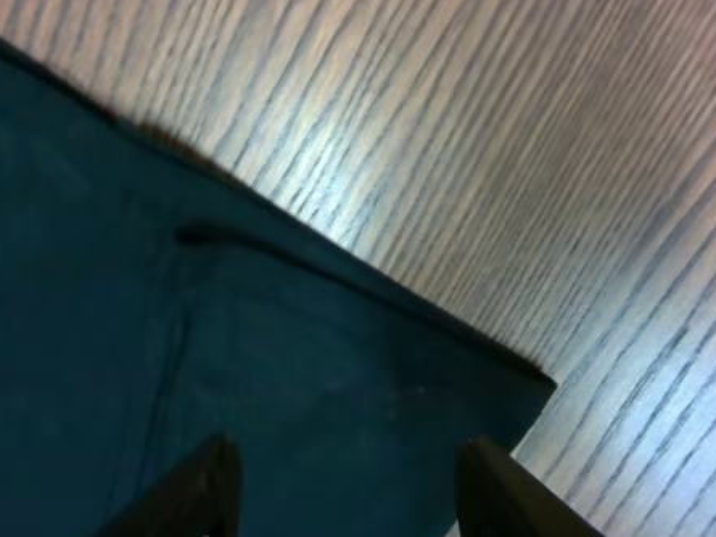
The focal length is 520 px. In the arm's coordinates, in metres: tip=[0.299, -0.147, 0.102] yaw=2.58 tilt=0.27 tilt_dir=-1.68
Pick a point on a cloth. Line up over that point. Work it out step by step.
Cloth: at (98, 314)
Going straight down, the gripper lands at: (382, 309)
Gap right in the picture ≈ -0.121 m
Gap up in the picture ≈ -0.007 m
Picture right, in the arm's axes = (cos(yaw), sin(yaw)) = (cos(2.58), sin(2.58)) = (-0.846, 0.533)
Picture up, in the arm's axes = (-sin(yaw), cos(yaw)) = (-0.533, -0.846)
Move = gap right * picture right + gap up * picture up = -0.121 * (-0.846, 0.533) + (-0.007) * (-0.533, -0.846) = (0.106, -0.059) m
Goal = tip + move = (0.299, -0.147) + (0.106, -0.059) = (0.405, -0.206) m
Length of the move = sqrt(0.106^2 + (-0.059)^2) = 0.121 m
Lined up before the move (within 0.02 m)? 0.121 >= 0.02, so no
